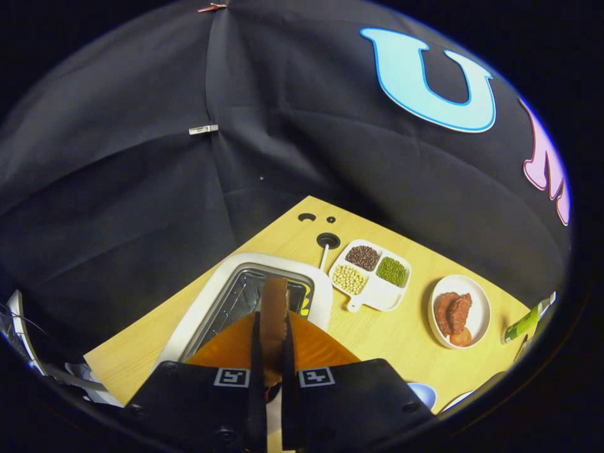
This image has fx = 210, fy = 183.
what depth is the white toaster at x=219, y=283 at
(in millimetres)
175
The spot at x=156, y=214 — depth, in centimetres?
57.6
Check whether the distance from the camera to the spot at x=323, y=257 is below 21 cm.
no
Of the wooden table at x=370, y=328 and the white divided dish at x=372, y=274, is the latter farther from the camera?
yes
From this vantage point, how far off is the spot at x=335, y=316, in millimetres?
317
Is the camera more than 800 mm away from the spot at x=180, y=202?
no
